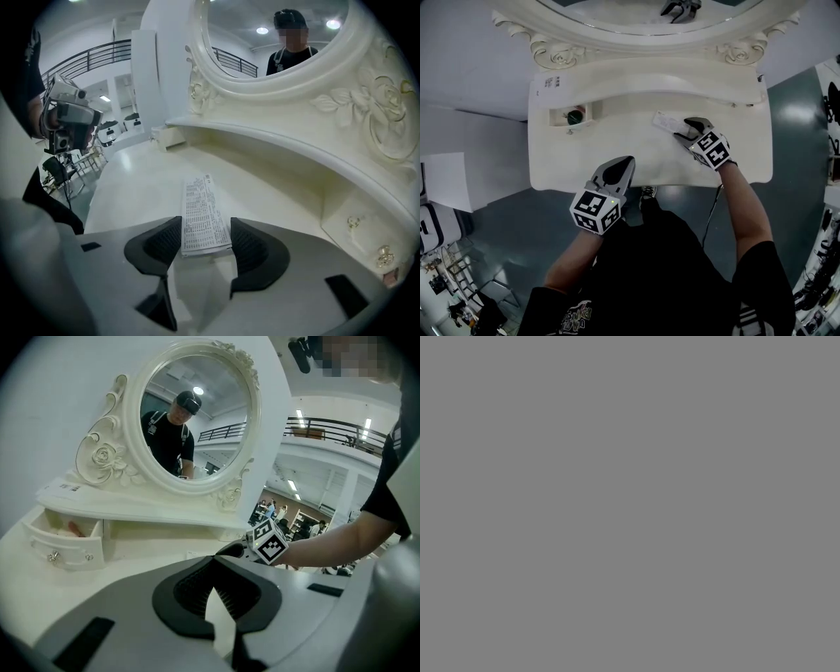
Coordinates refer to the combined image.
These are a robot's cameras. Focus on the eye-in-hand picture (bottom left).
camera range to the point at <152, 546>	10.4in.
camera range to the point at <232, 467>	18.6in.
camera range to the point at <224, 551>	12.7in.
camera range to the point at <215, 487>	17.7in.
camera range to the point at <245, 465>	19.6in.
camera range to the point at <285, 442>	82.5in.
